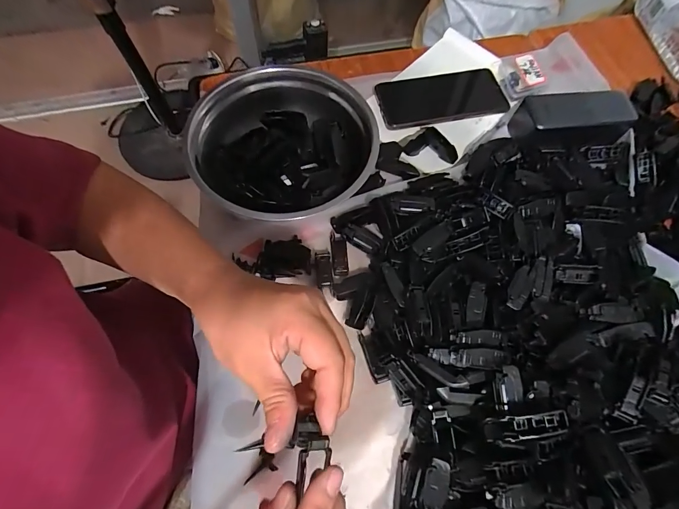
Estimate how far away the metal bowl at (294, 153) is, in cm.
41.0
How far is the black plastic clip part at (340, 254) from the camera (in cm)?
38.3
